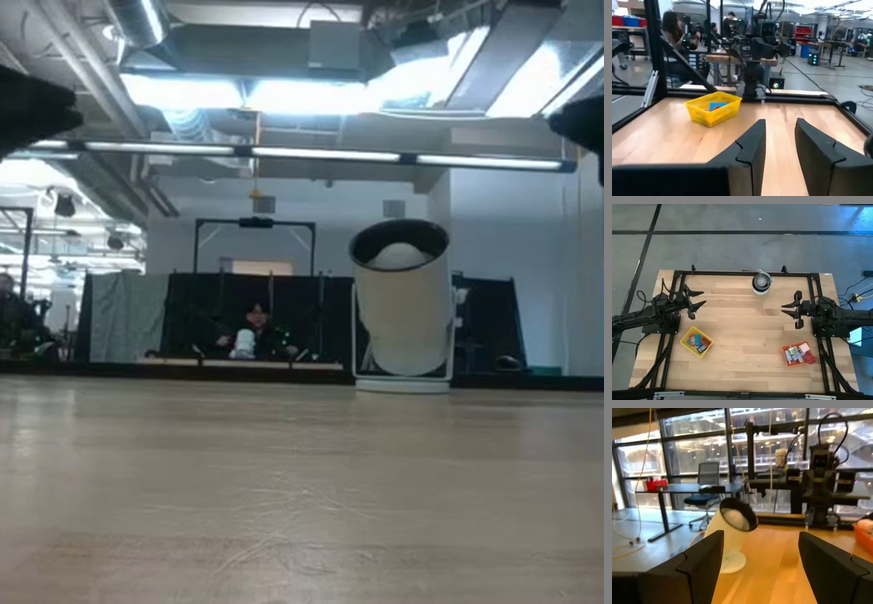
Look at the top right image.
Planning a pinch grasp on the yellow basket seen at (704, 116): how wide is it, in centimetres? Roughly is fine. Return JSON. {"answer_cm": 17}
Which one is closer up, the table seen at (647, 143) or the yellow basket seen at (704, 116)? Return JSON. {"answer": "table"}
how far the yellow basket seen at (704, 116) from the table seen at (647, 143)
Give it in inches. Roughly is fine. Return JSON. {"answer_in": 6}
